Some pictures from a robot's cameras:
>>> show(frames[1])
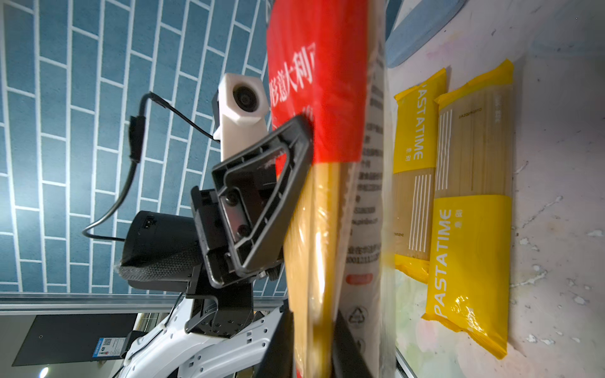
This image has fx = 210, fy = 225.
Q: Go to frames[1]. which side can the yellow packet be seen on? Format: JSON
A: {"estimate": "right"}
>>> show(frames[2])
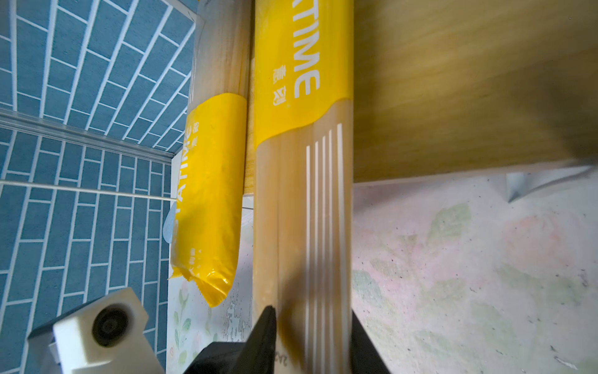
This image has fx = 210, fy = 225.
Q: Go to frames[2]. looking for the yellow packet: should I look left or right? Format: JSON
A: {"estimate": "left"}
